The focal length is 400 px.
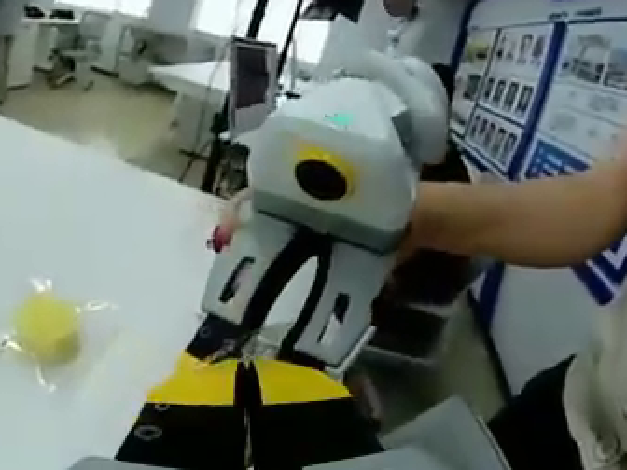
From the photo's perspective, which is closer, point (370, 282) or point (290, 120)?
point (290, 120)

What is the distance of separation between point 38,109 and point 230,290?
379.3cm

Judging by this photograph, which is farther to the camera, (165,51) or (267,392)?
(165,51)

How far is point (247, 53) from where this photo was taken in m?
0.914

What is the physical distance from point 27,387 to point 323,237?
36.1 cm

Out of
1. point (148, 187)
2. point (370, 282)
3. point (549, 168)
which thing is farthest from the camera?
point (549, 168)

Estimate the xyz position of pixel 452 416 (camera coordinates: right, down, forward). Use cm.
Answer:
(13.8, 17.6, 33.6)

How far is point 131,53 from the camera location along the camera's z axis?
4223mm

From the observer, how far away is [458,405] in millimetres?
344

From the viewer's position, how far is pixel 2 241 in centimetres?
46.7

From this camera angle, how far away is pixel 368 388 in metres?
1.519

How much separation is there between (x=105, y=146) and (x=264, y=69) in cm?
223.3

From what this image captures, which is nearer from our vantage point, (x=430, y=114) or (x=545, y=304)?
(x=430, y=114)

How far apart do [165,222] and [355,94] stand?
0.613 metres

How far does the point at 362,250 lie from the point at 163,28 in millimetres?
5245

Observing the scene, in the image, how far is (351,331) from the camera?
0.185 metres

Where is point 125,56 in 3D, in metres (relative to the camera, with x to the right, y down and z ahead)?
(-2.342, -2.237, 4.234)

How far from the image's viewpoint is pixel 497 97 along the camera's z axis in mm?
2794

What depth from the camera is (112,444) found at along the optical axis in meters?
0.317

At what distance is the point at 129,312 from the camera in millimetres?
481

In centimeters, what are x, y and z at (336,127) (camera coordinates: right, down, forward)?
(1.0, -4.1, 15.0)

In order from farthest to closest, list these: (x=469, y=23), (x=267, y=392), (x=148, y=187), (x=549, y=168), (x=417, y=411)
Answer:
(x=469, y=23) > (x=549, y=168) > (x=417, y=411) > (x=148, y=187) > (x=267, y=392)

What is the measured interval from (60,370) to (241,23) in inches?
192.99
